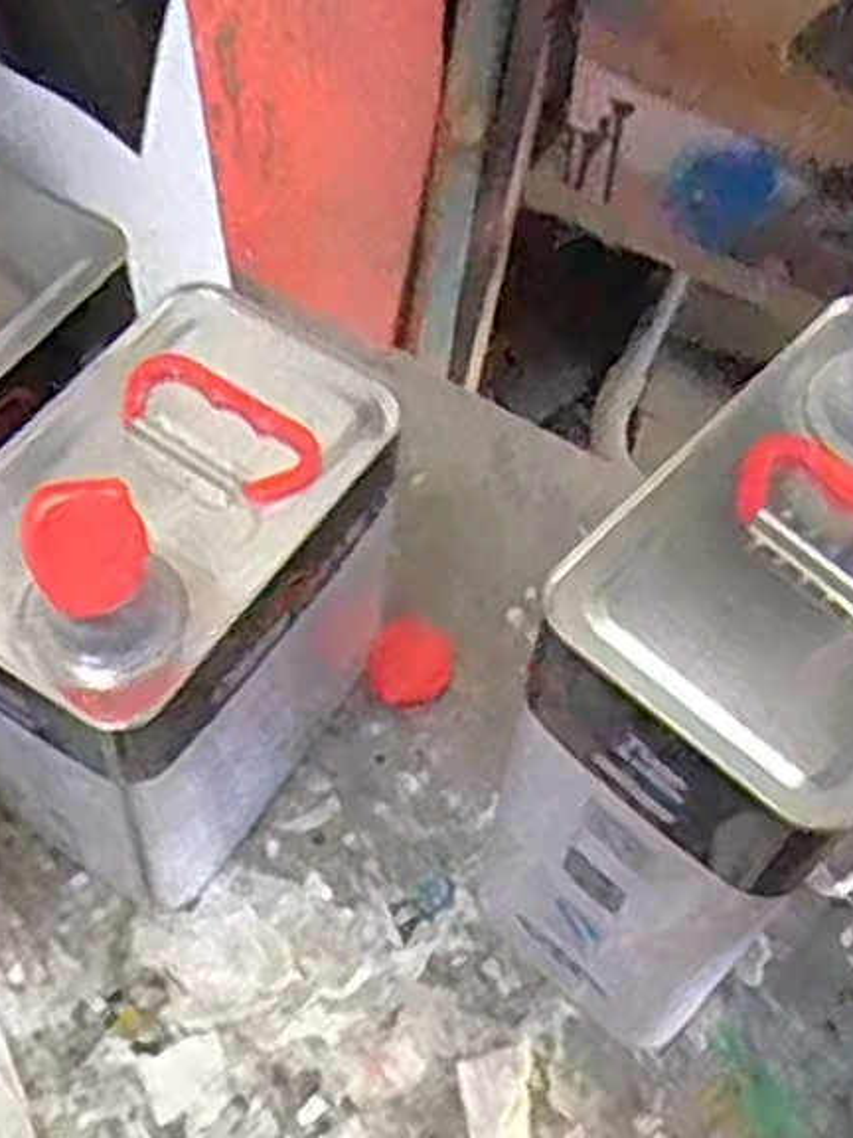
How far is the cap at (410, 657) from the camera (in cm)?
63.9
